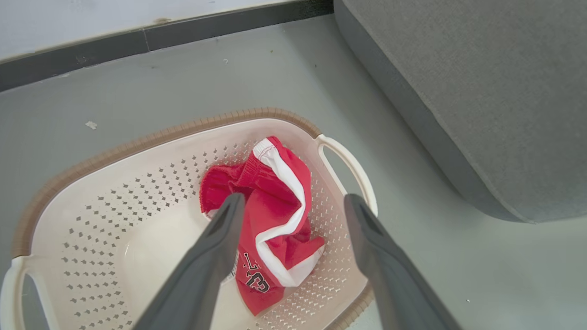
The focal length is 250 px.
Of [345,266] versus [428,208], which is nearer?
[345,266]

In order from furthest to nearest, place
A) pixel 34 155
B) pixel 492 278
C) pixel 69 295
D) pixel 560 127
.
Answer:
pixel 492 278
pixel 34 155
pixel 560 127
pixel 69 295

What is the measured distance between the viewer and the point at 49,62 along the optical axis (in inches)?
15.68

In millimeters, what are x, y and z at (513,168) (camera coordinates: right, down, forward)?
(306, 5, 336)

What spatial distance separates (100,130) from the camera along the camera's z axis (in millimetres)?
408

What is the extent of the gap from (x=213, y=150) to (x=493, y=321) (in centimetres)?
51.3

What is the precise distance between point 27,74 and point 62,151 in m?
0.15

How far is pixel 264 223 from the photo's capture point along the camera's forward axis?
248mm

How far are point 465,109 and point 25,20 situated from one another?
2.067ft

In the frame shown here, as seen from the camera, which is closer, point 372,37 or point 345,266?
point 345,266

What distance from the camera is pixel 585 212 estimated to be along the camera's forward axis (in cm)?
30.8

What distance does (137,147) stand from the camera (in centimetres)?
25.2

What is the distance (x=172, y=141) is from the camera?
27.2cm

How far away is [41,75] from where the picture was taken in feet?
1.33

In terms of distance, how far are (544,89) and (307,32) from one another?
1.574ft

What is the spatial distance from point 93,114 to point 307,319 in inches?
17.64

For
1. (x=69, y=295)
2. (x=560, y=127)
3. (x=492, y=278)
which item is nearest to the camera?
(x=69, y=295)

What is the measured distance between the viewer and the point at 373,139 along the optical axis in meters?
0.51

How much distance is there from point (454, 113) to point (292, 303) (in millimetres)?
351

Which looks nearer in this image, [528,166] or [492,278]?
[528,166]

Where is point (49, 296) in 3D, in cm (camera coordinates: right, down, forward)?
(-21.8, 11.8, 21.9)

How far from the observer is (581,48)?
254 millimetres

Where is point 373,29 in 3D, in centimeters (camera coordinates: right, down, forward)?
(13.7, -23.2, 42.9)
